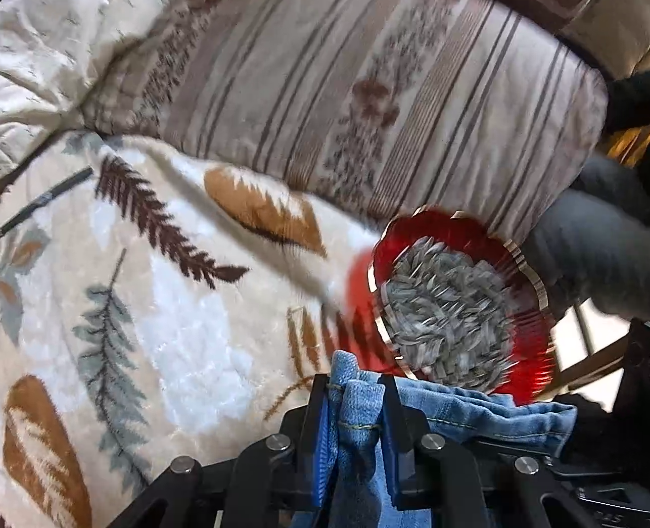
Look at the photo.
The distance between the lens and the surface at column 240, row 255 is 269 mm.
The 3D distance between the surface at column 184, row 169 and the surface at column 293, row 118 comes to 127 mm.
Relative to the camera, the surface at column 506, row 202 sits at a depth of 293 mm.
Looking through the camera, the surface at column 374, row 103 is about 293 mm away.
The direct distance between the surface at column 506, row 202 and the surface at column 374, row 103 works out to 175 mm.
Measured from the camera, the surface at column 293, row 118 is 309 mm away.
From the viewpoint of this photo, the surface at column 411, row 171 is 305 mm away.
